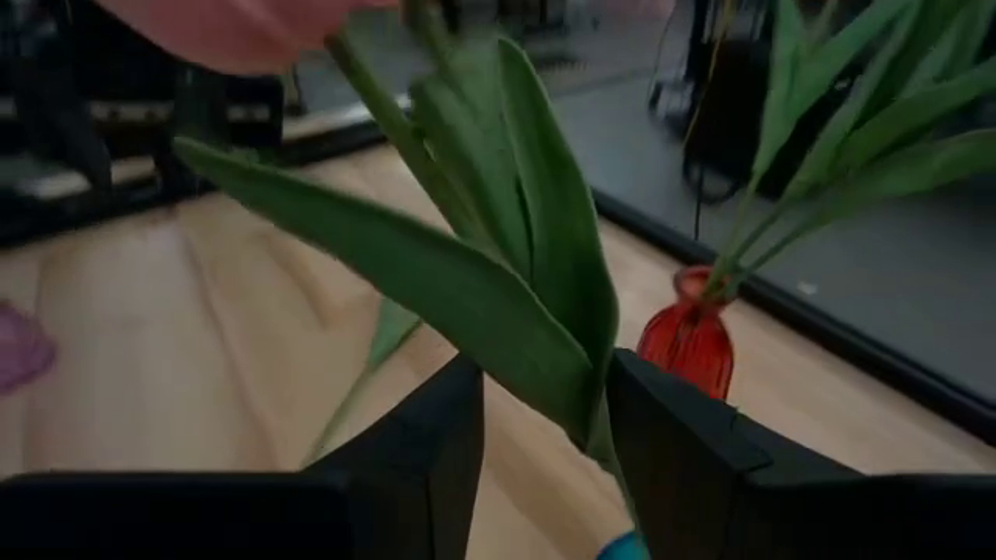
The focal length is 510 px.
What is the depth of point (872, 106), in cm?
19.2
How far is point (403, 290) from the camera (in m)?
0.090
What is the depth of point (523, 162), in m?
0.104
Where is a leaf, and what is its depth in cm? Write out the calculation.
Pixel: (458, 288)
Edge pixels: (380, 290), (426, 225)
Span in pixels = √((426 − 380)² + (290 − 225)²) = 80 px
Actual span ≈ 1.4 cm
Distance from the camera = focal length × actual span ÷ span in pixels = 510 × 1.4 ÷ 80 = 8.9 cm
